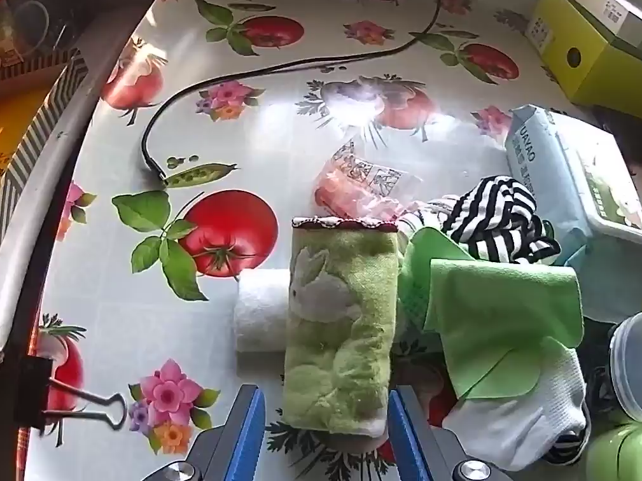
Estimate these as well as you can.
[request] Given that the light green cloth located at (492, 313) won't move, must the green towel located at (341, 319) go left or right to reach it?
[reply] right
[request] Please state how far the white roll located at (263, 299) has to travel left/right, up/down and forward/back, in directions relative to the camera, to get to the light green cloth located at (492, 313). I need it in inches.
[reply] 4.9 right, 0.3 down, 1.0 back
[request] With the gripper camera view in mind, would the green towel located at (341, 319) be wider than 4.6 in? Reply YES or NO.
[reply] NO
